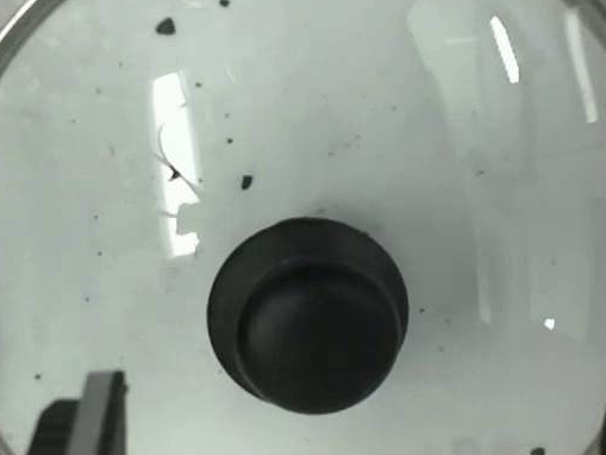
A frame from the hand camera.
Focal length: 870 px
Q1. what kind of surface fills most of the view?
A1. a pale, shiny, speckled surface

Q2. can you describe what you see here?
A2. a close-up from above of a clear glass lid with a black knob, with dark specks and bright reflections around it.

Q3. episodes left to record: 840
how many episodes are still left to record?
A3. 840 episodes

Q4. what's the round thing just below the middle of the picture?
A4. it's a black knob.

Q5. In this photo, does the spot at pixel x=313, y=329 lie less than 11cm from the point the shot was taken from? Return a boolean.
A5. false

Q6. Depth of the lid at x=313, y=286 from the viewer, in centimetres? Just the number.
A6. 24.5

